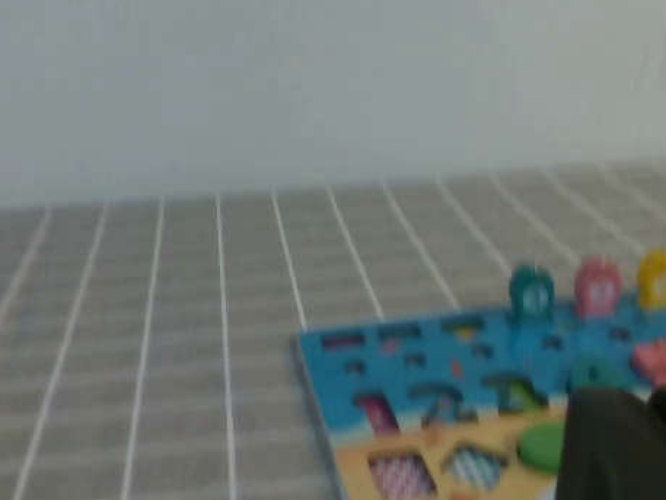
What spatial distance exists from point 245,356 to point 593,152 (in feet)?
1.41

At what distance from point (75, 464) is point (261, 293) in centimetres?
19.2

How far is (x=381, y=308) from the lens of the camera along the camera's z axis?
21.37 inches

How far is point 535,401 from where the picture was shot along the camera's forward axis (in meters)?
0.43

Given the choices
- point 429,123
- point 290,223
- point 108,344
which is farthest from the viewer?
point 429,123

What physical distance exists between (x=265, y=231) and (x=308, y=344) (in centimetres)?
19.4

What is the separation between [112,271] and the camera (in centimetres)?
61.6

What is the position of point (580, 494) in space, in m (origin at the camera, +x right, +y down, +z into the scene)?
(0.030, 0.029, 0.107)

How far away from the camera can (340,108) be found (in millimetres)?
744

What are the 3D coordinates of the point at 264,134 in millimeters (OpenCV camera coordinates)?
(-58, -97, 745)

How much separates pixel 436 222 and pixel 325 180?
5.21 inches

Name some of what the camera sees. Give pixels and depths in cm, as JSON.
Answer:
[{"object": "board", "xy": [448, 398], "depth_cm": 43.6}, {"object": "tabletop", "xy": [128, 341], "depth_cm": 51.8}]

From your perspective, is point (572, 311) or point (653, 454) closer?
point (653, 454)

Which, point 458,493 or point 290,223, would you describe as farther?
point 290,223

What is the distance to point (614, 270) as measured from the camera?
1.653 feet

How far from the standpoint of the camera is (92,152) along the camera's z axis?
73.4 centimetres

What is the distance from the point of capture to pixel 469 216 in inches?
26.81

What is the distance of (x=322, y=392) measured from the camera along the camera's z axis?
44.7 centimetres
